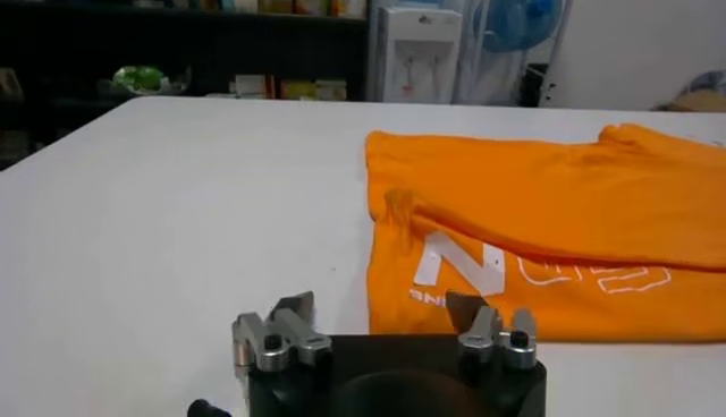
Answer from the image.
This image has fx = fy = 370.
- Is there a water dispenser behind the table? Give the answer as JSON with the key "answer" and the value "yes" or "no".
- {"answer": "yes"}
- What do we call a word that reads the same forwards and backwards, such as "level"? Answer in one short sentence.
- It is called a palindrome.
- For my depth test, please say which of pixel (697, 245) and the white lettering at (499, 273) is the farther object.
- Pixel (697, 245).
- Could you check which is nearer to the camera, pixel (177, 257) or pixel (484, 34)?
- Pixel (177, 257).
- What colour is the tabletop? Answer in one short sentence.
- The tabletop is white.
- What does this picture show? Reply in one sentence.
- A robot gripper points over a white table with a folded orange garment on it, with dark shelves and a water dispenser in the background.
